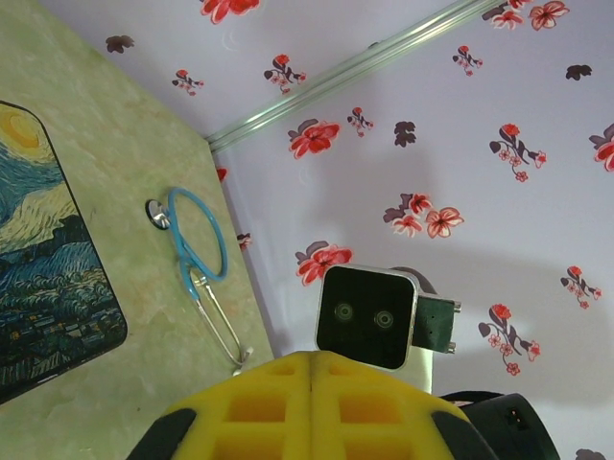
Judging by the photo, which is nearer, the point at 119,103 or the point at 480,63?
the point at 119,103

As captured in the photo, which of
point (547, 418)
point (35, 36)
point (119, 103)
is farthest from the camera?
point (547, 418)

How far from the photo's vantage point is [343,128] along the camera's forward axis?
0.805 meters

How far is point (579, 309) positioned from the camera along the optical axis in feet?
2.024

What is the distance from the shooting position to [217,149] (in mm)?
874

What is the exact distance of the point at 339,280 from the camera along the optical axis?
0.168 metres

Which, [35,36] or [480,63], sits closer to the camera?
[35,36]

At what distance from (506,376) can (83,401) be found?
62.0 cm

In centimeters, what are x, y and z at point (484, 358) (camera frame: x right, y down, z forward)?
(30.5, 22.2, 64.4)

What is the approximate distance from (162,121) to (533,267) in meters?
0.699

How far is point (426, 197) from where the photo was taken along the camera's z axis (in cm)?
72.8

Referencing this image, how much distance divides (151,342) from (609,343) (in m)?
0.681

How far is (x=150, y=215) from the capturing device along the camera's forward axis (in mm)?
498

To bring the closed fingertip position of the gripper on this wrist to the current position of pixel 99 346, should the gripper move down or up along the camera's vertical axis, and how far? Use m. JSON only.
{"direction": "down", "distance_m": 0.043}

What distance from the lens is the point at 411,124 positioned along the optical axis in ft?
2.511

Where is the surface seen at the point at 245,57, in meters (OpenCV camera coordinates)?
(-0.116, -0.321, 0.701)

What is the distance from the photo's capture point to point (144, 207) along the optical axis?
498 mm

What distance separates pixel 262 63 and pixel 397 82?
0.284 metres

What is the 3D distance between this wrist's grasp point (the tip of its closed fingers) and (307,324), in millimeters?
666

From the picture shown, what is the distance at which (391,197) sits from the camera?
747 millimetres

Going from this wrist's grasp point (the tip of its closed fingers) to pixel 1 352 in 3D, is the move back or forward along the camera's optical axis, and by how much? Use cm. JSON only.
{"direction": "forward", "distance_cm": 8.4}

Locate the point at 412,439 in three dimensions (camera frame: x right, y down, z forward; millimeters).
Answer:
(16, 32, 57)

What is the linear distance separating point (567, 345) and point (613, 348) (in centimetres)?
6.2

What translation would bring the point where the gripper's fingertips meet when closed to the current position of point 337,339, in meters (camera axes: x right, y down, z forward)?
(0.012, 0.018, 0.069)

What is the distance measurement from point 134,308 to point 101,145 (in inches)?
8.44

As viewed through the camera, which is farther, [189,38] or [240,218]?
[240,218]

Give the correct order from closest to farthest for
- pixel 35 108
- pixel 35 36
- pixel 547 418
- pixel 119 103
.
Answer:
pixel 35 108 → pixel 35 36 → pixel 119 103 → pixel 547 418
